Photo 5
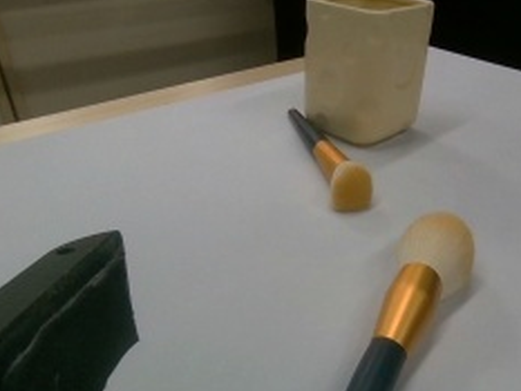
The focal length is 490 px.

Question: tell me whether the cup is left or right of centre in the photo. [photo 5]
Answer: Right

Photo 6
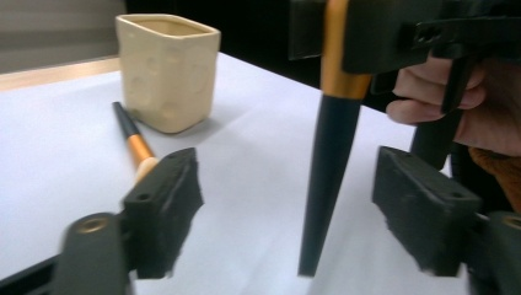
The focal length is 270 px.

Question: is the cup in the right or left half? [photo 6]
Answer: Left

